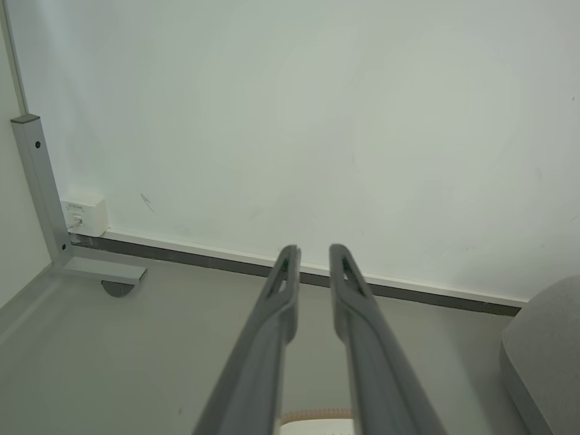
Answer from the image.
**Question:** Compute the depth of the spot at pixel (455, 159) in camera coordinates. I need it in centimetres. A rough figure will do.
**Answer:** 63

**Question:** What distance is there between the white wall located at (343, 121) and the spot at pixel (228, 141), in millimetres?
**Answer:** 249

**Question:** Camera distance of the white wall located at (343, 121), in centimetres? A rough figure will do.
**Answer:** 61

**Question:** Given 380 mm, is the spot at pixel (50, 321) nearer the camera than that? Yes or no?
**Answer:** No

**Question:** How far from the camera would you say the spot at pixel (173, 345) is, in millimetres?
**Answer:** 603

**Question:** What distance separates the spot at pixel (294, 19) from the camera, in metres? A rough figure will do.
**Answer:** 0.53

